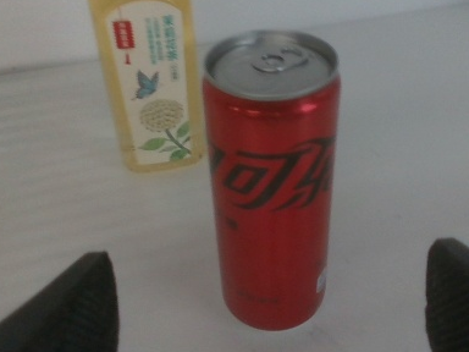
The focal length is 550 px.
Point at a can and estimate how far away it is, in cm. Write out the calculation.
Position in the image: (272, 169)
Endpoints: (211, 180), (331, 180)
Span in the image = 331 - 211 = 120 px
Physical span ≈ 5.2 cm
Depth = focal length · physical span / span in the image = 550 · 5.2 / 120 = 23.8 cm
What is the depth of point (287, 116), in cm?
20.5
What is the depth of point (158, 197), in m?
0.375
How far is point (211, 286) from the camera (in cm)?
31.1
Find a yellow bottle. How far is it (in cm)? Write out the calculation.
Position in the image: (147, 59)
Endpoints: (99, 50), (193, 40)
Span in the image = √((193 - 99)² + (50 - 40)²) = 95 px
Physical span ≈ 5.8 cm
Depth = focal length · physical span / span in the image = 550 · 5.8 / 95 = 33.6 cm
